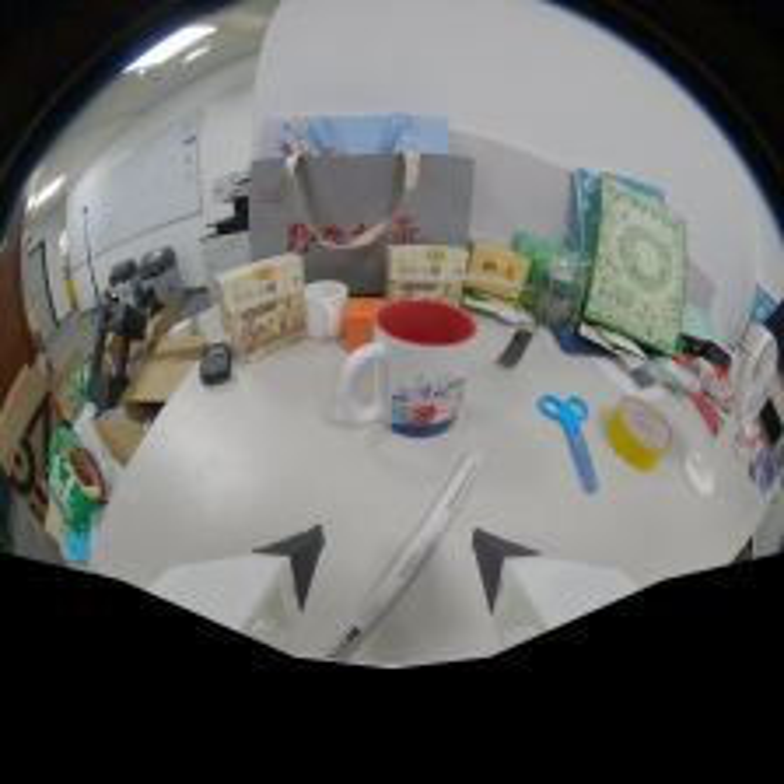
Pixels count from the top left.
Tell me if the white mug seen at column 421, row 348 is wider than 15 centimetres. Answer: No
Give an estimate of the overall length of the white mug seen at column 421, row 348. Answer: 11.9 centimetres
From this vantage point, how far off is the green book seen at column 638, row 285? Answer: 35.2 centimetres
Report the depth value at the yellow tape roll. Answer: 22.6 centimetres
